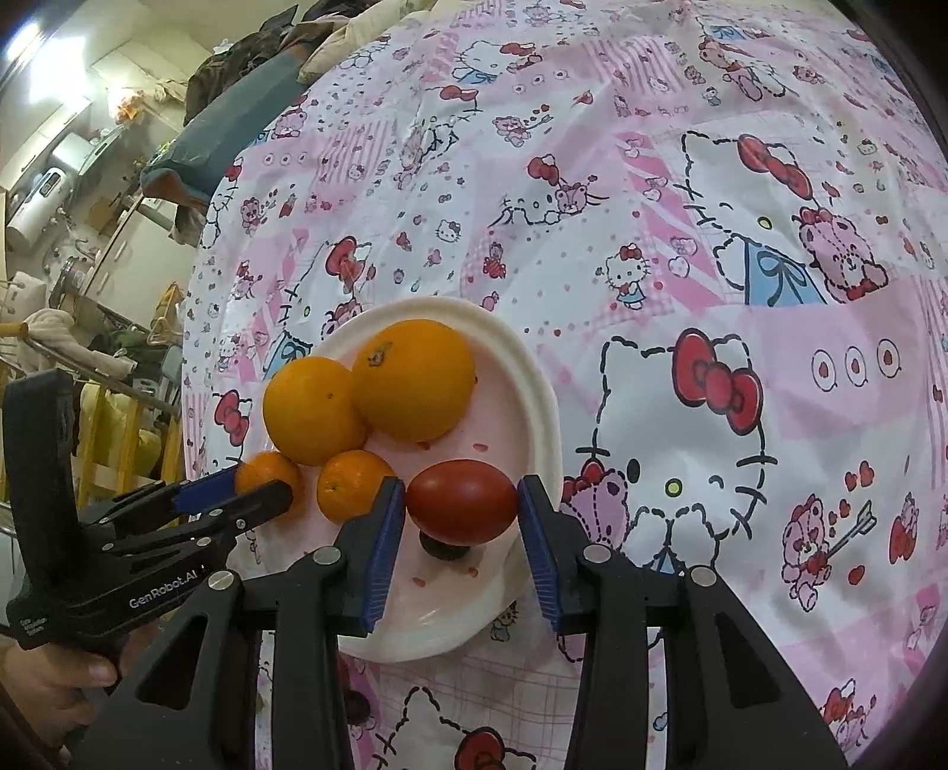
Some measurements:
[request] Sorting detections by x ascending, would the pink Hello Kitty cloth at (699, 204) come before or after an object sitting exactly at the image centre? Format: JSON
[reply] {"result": "after"}
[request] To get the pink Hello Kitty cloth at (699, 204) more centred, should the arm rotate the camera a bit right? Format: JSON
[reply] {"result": "yes"}
